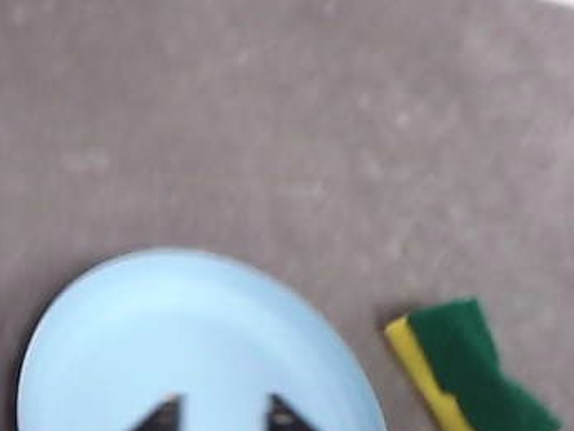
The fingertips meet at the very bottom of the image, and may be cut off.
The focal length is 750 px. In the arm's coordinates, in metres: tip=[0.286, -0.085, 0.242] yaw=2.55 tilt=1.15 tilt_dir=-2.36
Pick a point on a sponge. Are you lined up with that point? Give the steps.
Sponge: pixel (478, 388)
Where the gripper would land if it went straight down: below the image
Offset right in the image ~ 0.262 m
Offset up in the image ~ 0.199 m
Image right, in the arm's axes = (cos(yaw), sin(yaw)) = (cos(2.55), sin(2.55)) = (-0.830, 0.558)
Image up, in the arm's axes = (-sin(yaw), cos(yaw)) = (-0.558, -0.830)
Move = offset right * image right + offset up * image up = 0.262 * (-0.830, 0.558) + 0.199 * (-0.558, -0.830) = (-0.329, -0.019) m
Target = tip + move = (0.286, -0.085) + (-0.329, -0.019) = (-0.043, -0.104) m
Length of the move = sqrt((-0.329)**2 + (-0.019)**2) = 0.330 m
Lined up (within 0.02 m)? 0.330 >= 0.02, so no
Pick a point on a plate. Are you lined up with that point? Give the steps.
Plate: pixel (180, 335)
Where the gripper would land if it went straight down: below the image
Offset right in the image ~ 0.067 m
Offset up in the image ~ 0.192 m
Image right, in the arm's axes = (cos(yaw), sin(yaw)) = (cos(2.55), sin(2.55)) = (-0.830, 0.558)
Image up, in the arm's axes = (-sin(yaw), cos(yaw)) = (-0.558, -0.830)
Move = offset right * image right + offset up * image up = 0.067 * (-0.830, 0.558) + 0.192 * (-0.558, -0.830) = (-0.163, -0.122) m
Target = tip + move = (0.286, -0.085) + (-0.163, -0.122) = (0.123, -0.207) m
Length of the move = sqrt((-0.163)**2 + (-0.122)**2) = 0.204 m
Lined up (within 0.02 m)? 0.204 >= 0.02, so no
